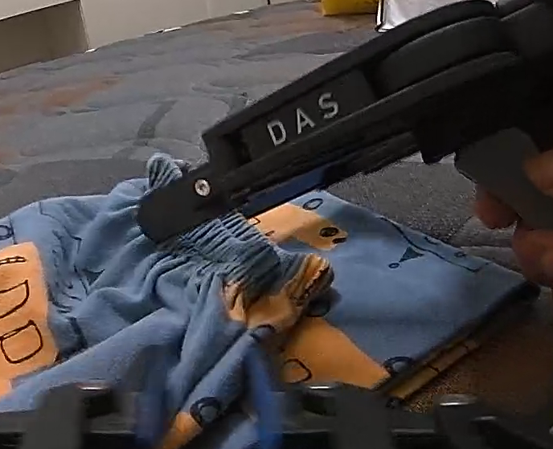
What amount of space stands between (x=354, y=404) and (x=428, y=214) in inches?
7.74

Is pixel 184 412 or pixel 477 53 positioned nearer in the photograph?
pixel 477 53

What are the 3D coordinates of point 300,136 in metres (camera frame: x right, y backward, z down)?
(0.006, -0.144, -0.021)

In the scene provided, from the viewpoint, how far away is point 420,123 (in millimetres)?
141

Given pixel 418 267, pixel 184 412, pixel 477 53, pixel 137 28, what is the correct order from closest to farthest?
pixel 477 53 → pixel 184 412 → pixel 418 267 → pixel 137 28

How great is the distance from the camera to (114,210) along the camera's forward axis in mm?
218

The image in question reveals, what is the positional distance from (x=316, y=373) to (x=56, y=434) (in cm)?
10.4

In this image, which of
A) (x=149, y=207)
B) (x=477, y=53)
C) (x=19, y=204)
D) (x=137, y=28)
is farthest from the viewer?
(x=137, y=28)

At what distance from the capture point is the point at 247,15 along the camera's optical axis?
153.4cm

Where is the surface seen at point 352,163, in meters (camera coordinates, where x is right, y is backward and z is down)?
(0.021, -0.162, -0.016)

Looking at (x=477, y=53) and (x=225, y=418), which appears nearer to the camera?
(x=477, y=53)

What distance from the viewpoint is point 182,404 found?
0.152 m

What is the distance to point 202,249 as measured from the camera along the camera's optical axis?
19.9cm

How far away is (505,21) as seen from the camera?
12.7 centimetres

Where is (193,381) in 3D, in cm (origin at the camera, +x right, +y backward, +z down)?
(-2.2, -15.6, 4.2)

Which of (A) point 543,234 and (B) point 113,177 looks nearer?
(A) point 543,234

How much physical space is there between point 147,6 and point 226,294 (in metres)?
1.981

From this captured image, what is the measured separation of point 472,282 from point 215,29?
4.112ft

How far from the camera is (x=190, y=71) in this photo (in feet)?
2.747

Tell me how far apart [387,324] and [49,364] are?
10.5 centimetres

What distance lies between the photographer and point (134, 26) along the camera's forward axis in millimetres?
1946

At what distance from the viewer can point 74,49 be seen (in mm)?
1973

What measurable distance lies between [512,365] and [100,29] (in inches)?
76.73
